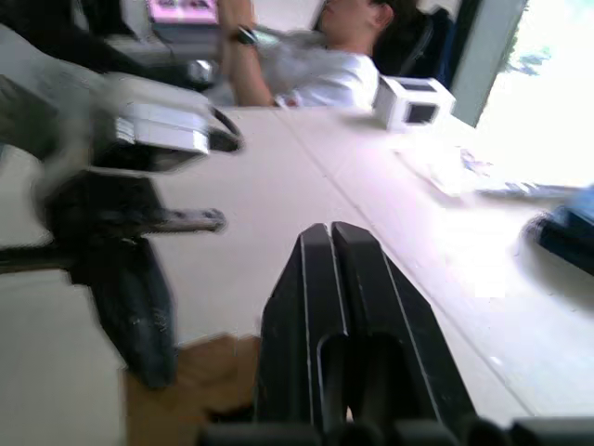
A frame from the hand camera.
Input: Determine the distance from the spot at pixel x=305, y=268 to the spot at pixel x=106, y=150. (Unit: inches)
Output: 4.5in
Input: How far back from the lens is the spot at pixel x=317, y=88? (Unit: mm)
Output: 759mm
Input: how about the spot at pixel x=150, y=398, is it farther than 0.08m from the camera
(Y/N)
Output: Y
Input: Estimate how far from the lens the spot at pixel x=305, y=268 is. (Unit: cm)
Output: 7.0cm
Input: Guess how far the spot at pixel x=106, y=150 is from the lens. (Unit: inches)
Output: 5.7in
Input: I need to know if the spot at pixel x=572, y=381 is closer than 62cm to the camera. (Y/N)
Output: Y
